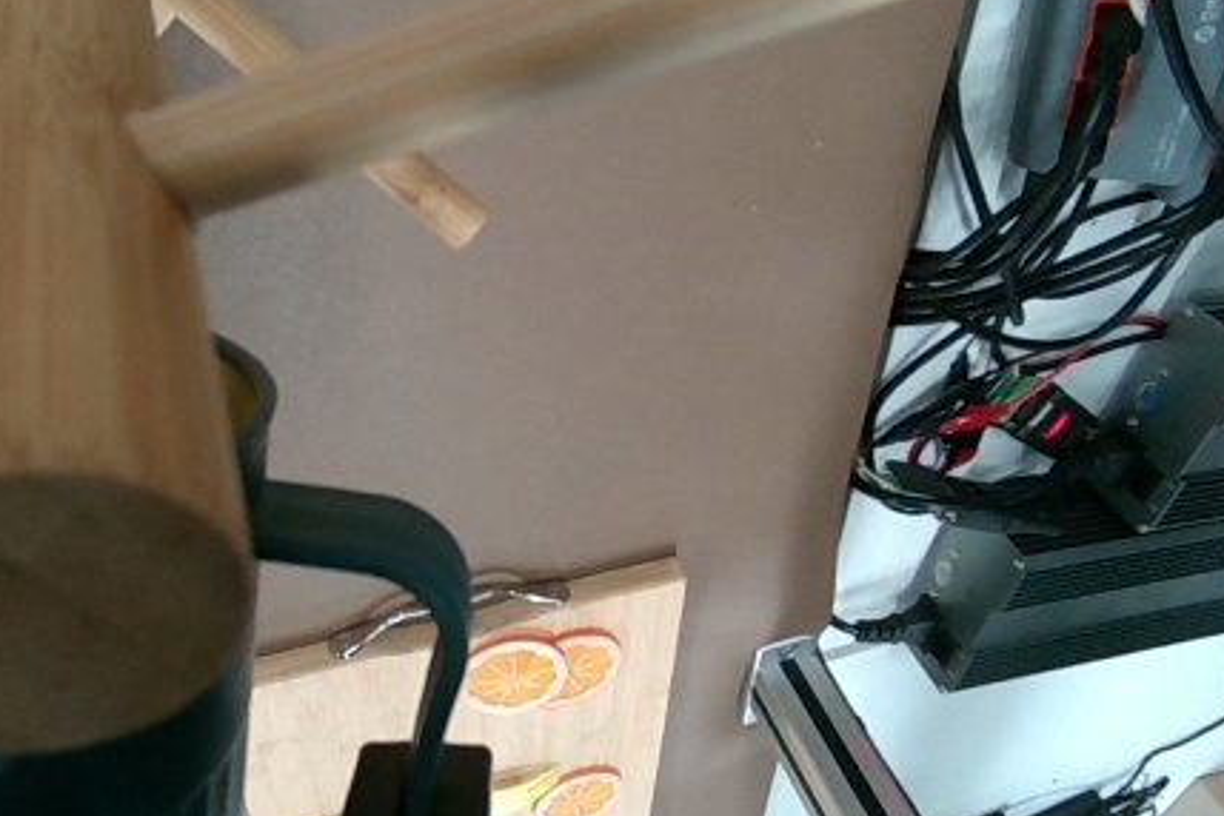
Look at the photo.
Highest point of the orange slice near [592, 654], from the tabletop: 2 centimeters
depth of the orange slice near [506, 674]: 55 centimeters
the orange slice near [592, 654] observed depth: 57 centimeters
